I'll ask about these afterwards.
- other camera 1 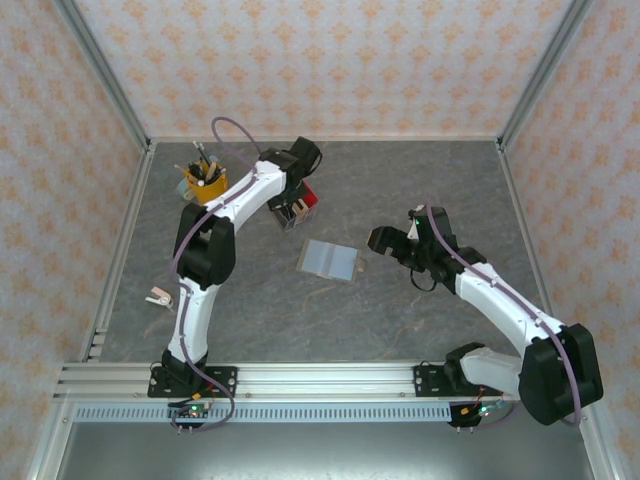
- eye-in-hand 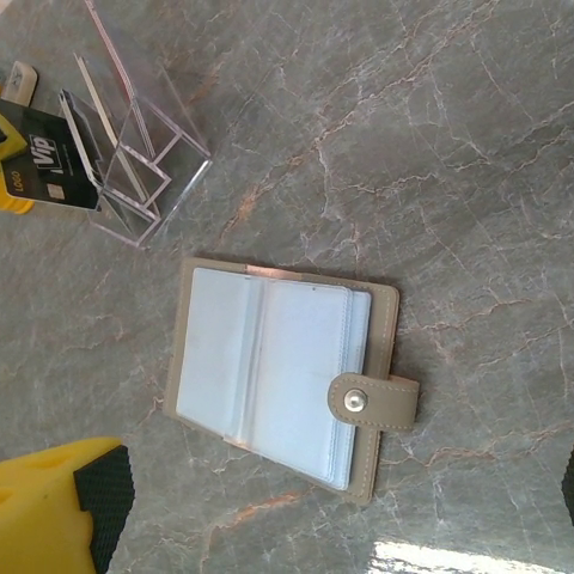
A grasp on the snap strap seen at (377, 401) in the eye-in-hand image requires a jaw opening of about two centimetres.
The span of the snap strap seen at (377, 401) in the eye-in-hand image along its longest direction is four centimetres.
